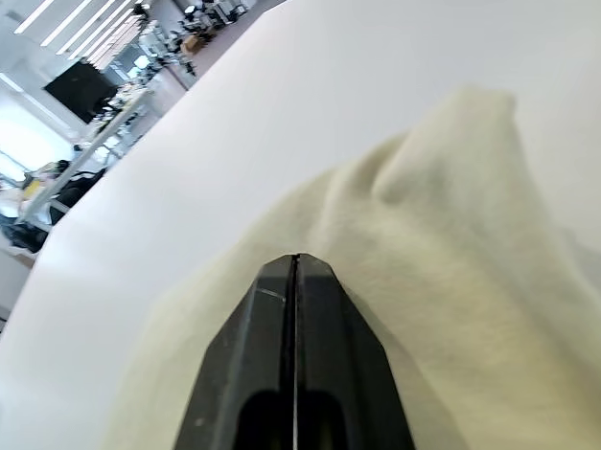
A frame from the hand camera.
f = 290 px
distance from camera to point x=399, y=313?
Approx. 7.9 centimeters
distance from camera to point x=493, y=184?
Approx. 8.1 centimeters
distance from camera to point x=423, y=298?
Approx. 7.8 centimeters
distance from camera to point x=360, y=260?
Approx. 9.3 centimeters
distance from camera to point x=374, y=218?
Approx. 9.9 centimeters
